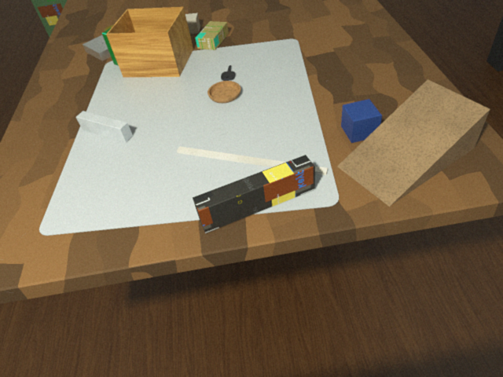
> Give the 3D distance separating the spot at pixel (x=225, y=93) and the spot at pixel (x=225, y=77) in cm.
4.8 centimeters
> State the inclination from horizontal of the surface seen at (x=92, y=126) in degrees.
89°
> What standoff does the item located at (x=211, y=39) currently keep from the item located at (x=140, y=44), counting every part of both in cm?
0.8 centimeters
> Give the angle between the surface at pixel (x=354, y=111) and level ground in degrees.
0°
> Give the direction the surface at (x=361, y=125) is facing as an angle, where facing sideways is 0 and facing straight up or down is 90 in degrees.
0°
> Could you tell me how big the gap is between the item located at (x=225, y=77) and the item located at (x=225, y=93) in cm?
1.6 centimeters
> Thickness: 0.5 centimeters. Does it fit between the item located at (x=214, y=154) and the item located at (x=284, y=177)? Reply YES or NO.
YES
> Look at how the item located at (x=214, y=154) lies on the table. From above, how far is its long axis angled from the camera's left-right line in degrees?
18°
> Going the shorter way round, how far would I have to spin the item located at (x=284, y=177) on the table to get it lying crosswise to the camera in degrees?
23°
